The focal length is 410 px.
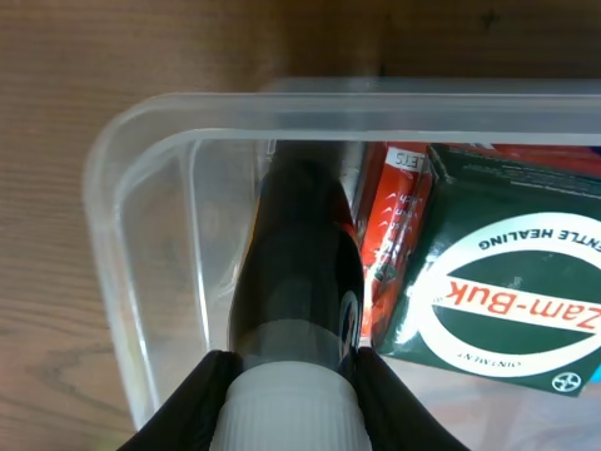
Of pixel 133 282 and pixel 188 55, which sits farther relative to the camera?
pixel 133 282

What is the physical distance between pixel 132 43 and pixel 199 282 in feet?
0.36

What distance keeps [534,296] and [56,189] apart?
0.19 m

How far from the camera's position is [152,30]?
5.81 inches

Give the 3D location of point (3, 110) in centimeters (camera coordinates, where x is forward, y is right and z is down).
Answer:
(16.5, -12.6, -4.9)

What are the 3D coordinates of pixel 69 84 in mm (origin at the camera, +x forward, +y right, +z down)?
(159, -93, -57)

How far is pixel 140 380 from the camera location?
235 mm

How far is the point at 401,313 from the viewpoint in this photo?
0.12 metres

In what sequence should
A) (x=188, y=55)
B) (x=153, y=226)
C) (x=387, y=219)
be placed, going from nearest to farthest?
1. (x=387, y=219)
2. (x=188, y=55)
3. (x=153, y=226)

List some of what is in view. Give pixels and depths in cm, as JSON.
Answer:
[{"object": "green Zam-Buk box", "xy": [527, 288], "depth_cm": 10.6}, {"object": "dark bottle", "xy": [296, 262], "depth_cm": 9.8}]

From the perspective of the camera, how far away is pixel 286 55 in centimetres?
14.9

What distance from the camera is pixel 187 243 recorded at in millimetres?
189

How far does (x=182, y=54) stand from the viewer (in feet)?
0.49

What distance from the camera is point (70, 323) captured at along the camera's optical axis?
0.22m

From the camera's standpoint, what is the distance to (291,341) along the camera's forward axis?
8.2cm

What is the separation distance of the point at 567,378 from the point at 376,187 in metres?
0.08

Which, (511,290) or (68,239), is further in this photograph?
(68,239)

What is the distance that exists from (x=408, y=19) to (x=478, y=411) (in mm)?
196
